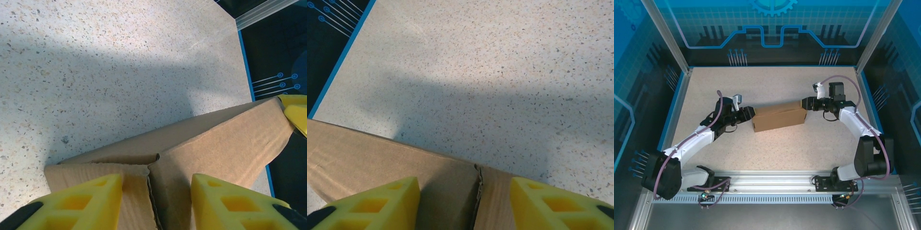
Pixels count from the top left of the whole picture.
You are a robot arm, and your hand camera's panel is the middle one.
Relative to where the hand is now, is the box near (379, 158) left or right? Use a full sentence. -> Relative to the gripper, the box near (379, 158) is on the left.
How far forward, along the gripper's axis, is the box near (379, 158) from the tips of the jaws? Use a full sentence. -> The gripper's remaining advance to be level with the box near (379, 158) is 3.6cm.
